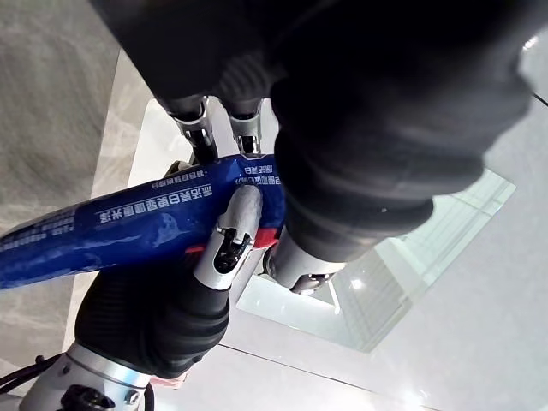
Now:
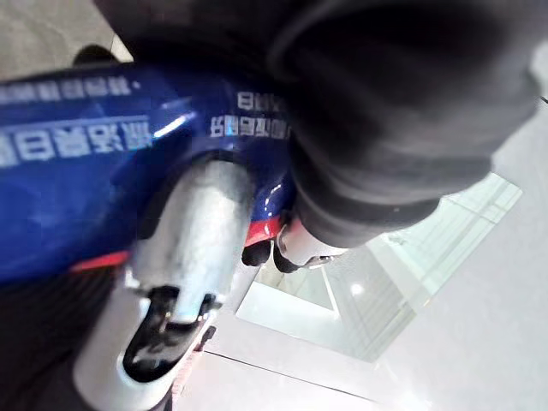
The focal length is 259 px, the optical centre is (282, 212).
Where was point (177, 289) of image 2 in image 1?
moved
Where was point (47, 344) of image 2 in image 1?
moved
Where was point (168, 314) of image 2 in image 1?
moved
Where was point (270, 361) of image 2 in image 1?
[270, 352]
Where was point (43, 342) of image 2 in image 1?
moved
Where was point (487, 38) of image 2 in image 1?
on the gripper
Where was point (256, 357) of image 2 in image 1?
[257, 348]
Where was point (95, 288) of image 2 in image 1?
moved
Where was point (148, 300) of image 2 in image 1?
moved
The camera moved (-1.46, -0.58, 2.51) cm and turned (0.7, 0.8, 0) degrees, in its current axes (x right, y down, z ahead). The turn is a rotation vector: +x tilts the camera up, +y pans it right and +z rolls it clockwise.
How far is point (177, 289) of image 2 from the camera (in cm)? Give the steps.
In image 1: it moved, so can't triangulate
Estimated depth ≈ 7.4 cm
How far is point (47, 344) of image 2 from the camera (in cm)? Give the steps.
In image 1: it moved, so can't triangulate
Estimated depth ≈ 7.5 cm
